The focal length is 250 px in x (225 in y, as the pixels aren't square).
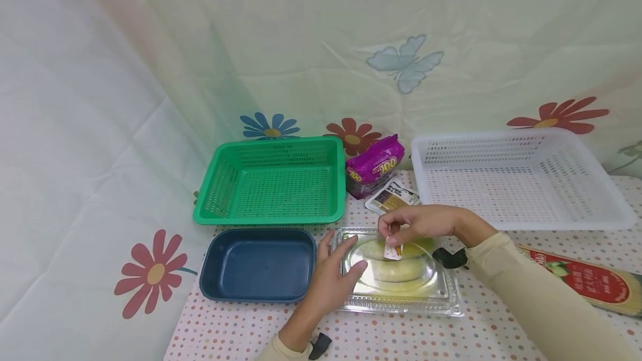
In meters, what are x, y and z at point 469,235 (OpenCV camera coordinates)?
(0.227, 0.092, 0.392)

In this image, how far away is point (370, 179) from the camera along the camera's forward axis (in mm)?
564

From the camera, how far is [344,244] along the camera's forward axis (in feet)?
1.588

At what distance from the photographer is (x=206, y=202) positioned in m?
0.624

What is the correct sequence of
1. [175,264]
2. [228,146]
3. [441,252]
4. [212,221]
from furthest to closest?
1. [228,146]
2. [212,221]
3. [175,264]
4. [441,252]

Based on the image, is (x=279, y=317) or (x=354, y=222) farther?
(x=354, y=222)

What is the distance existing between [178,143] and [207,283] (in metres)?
0.343

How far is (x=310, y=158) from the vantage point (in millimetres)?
730

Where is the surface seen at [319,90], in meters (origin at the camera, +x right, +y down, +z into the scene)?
(-0.003, -0.205, 0.521)

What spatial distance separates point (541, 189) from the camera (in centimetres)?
60.4

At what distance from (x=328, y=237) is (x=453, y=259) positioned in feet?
0.748

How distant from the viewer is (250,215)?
26.70 inches

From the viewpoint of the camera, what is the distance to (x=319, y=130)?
0.644 metres

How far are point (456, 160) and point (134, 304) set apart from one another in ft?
2.546

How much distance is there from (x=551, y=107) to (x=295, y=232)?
0.632m

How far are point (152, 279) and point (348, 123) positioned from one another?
1.802 feet

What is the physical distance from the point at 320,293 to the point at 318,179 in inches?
14.39

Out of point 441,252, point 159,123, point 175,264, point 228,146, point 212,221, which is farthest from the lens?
point 228,146

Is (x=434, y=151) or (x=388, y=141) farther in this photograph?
(x=434, y=151)

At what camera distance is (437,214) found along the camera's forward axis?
40.5 cm

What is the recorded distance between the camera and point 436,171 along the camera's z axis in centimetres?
66.6

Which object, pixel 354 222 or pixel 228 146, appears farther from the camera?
pixel 228 146

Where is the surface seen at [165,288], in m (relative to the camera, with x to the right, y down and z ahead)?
(-0.324, 0.249, 0.524)
